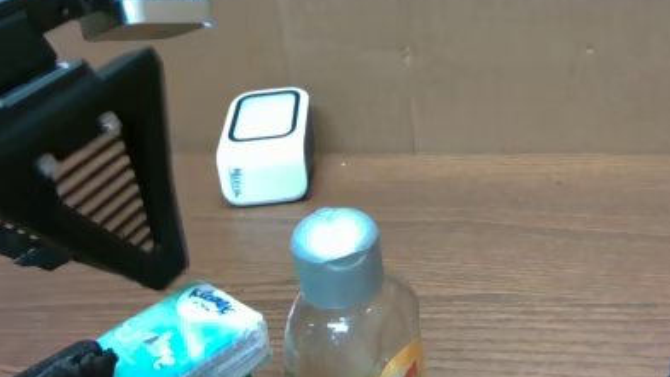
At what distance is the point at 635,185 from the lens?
500 mm

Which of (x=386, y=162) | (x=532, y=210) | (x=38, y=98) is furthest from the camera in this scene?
(x=386, y=162)

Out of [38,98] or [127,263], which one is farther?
[127,263]

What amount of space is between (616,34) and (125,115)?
0.50 m

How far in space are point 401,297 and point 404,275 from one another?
23.5 cm

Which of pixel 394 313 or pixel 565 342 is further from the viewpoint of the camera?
pixel 565 342

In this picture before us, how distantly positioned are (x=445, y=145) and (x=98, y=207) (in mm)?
502

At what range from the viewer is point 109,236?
18.2 centimetres

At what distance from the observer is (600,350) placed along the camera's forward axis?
1.082 ft

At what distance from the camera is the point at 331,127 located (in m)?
0.68

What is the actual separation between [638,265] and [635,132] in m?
0.21

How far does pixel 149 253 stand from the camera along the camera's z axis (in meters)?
0.20

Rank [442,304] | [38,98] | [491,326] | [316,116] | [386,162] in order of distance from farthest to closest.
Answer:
[316,116] → [386,162] → [442,304] → [491,326] → [38,98]

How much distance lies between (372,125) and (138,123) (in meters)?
0.49

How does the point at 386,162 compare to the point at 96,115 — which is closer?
the point at 96,115

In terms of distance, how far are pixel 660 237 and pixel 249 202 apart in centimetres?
38.6

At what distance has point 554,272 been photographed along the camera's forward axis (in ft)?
1.33

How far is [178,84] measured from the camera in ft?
2.41

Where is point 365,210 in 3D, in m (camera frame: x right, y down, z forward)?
(0.032, 0.021, 0.542)

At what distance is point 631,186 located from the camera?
49.8cm

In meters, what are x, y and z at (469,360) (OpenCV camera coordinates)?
(0.085, 0.109, 0.344)

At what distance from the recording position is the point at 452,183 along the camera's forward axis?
0.56 m

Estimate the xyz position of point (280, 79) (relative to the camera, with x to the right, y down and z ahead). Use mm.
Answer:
(-63, -132, 676)
